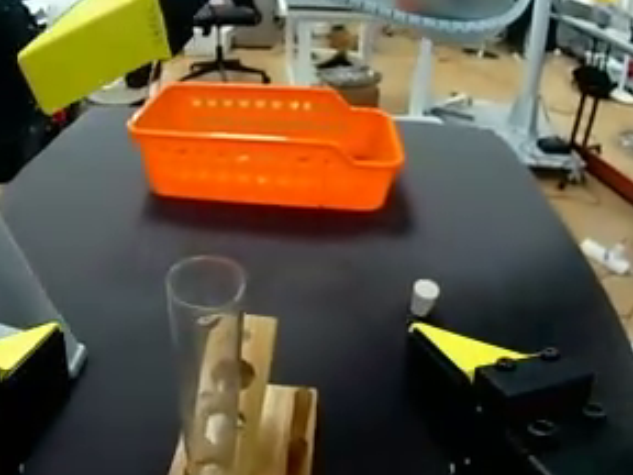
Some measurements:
### Out of the point at (341, 56) and the point at (146, 128), which is closer in?
the point at (146, 128)

### Depth to the point at (273, 47), please. Measure in feet.
approximately 12.3 feet

### Next, the distance between the point at (249, 212) and the point at (539, 73). Measure in feet.
approximately 7.4 feet

### Quick one: depth of the point at (346, 58)? Measure in feet.
approximately 8.8 feet

